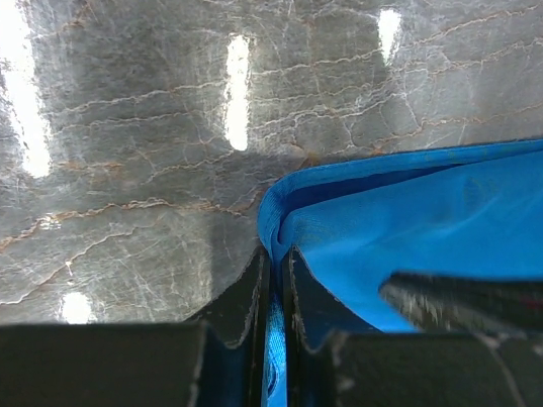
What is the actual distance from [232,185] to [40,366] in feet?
0.411

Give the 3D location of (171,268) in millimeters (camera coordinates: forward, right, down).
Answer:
(167, -42, 27)

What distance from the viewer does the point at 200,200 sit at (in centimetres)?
15.5

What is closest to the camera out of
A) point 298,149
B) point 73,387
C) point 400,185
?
point 73,387

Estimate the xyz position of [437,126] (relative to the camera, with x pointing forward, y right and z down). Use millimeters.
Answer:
(176, 74, -35)

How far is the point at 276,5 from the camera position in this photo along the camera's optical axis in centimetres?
12.7

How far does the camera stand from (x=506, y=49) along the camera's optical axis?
16.6 centimetres

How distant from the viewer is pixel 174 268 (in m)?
0.167

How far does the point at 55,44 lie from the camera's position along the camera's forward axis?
0.113 metres

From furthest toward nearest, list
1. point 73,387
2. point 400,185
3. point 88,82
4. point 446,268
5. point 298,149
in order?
1. point 446,268
2. point 400,185
3. point 298,149
4. point 88,82
5. point 73,387

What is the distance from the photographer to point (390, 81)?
0.155 m

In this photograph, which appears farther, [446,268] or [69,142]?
[446,268]

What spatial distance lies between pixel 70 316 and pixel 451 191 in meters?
0.180

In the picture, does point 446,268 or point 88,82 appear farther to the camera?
point 446,268

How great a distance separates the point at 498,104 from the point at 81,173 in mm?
180

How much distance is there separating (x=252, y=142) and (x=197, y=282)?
0.068 metres

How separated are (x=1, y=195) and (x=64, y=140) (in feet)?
0.091

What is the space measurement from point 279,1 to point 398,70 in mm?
56

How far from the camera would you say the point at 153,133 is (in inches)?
5.33

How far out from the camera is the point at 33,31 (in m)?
0.110

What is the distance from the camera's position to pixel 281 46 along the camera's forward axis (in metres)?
0.134

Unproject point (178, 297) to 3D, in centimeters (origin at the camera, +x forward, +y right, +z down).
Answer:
(17.6, -4.1, 4.2)

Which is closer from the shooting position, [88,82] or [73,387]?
[73,387]
